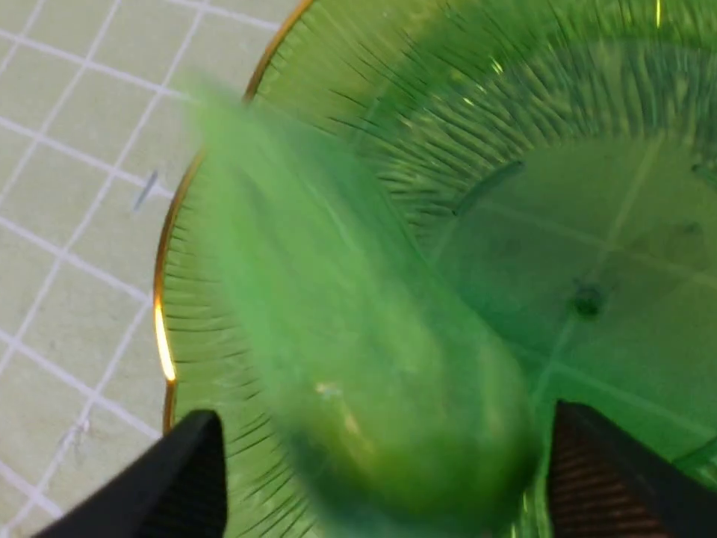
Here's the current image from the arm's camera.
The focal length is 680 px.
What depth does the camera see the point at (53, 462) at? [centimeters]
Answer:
The point at (53, 462) sits about 20.9 centimeters away.
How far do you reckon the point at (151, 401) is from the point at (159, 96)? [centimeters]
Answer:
Just about 11.4 centimeters.
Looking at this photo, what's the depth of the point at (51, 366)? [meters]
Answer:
0.222 meters, roughly.
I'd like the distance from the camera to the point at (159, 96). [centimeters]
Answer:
Estimated at 25.1 centimeters.
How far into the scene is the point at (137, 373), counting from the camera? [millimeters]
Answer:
I'd say 211 millimeters.
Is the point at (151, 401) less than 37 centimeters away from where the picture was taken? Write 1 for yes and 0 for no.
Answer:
1
